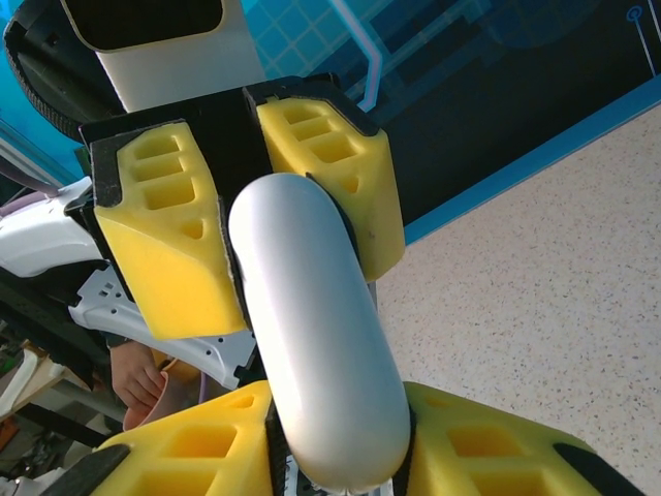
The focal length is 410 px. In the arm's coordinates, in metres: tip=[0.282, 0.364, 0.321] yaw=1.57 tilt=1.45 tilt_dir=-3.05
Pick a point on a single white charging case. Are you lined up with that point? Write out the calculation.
Single white charging case: at (310, 341)
Spot straight below the gripper: (338, 402)
Offset right in the image ≈ 0.016 m (measured parallel to the ground, though from here the point appears left of the landing spot)
Offset up in the image ≈ -0.011 m (measured parallel to the ground, though from here the point appears above the landing spot)
Image right, in the arm's axes = (cos(yaw), sin(yaw)) = (cos(1.57), sin(1.57)) = (0.001, 1.000)
Image up, in the arm's axes = (-sin(yaw), cos(yaw)) = (-1.000, 0.001)
Move = offset right × image right + offset up × image up = 0.016 × (0.001, 1.000) + (-0.011) × (-1.000, 0.001) = (0.011, 0.016) m
New position = tip + move = (0.282, 0.364) + (0.011, 0.016) = (0.293, 0.380) m
Distance to move = √(0.011² + 0.016²) = 0.019 m
Lined up (within 0.02 m)? 0.019 < 0.02, so yes
